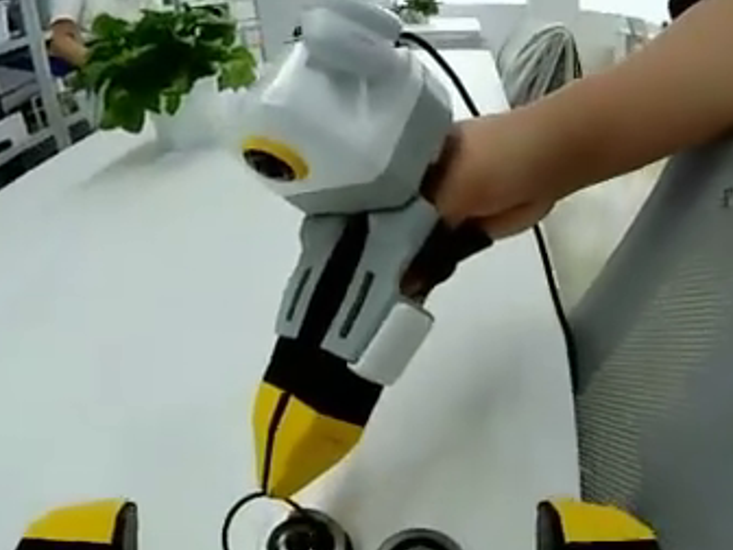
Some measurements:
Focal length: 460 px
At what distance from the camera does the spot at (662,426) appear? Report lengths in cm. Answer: About 20.8 centimeters from the camera.
